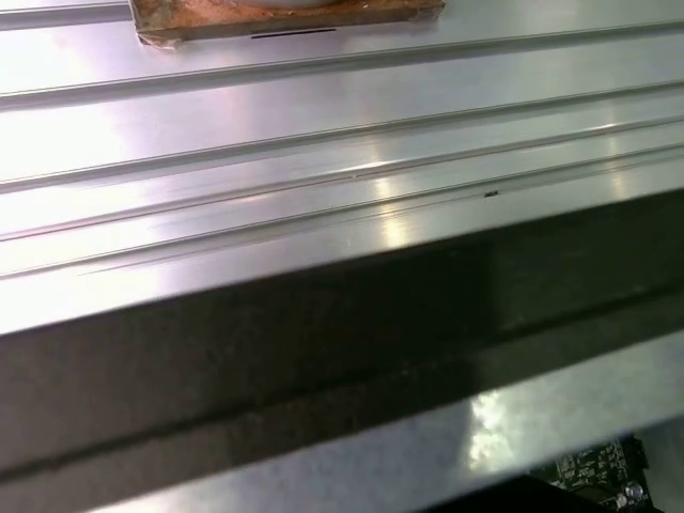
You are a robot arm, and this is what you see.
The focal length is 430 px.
<question>How far from the camera would you say the point at x=346, y=250 is? No need to be exact.</question>
<answer>approx. 215 mm</answer>
<question>Camera-to-point at x=187, y=96 range? No need to be exact.</question>
<answer>approx. 202 mm</answer>
<question>Taking depth into account, what's the distance between the point at x=187, y=96 and the point at x=226, y=263? No need to be exact.</question>
<answer>approx. 82 mm</answer>
<question>Looking at this photo, what's the depth of the point at x=320, y=155? No need to be exact.</question>
<answer>approx. 215 mm</answer>
<question>The point at x=226, y=263 closer than 100 mm to the lens? Answer yes or no.</question>
<answer>no</answer>
